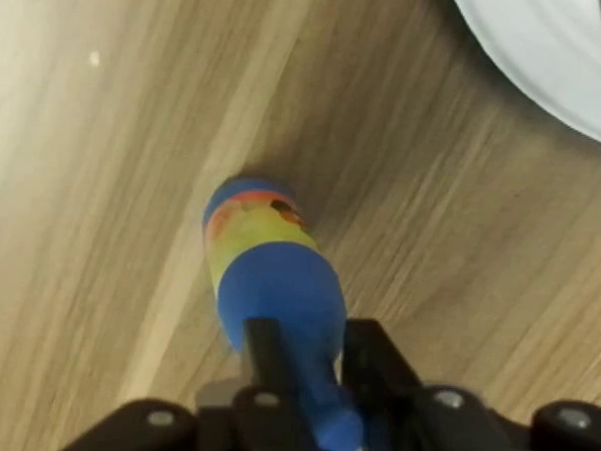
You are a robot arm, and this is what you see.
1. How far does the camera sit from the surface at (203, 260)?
10.0 in
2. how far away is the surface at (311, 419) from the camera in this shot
5.8 in
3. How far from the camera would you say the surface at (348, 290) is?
10.5 in
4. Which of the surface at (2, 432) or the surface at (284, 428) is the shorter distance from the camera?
The surface at (284, 428)
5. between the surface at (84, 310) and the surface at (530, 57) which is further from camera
The surface at (84, 310)
